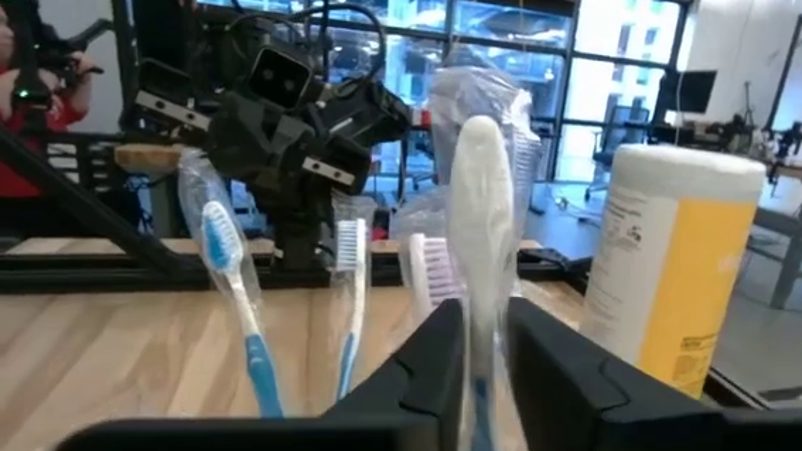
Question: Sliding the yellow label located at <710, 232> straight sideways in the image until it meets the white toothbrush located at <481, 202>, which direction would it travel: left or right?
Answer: left

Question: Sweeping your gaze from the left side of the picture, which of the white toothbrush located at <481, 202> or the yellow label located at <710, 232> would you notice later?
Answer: the yellow label

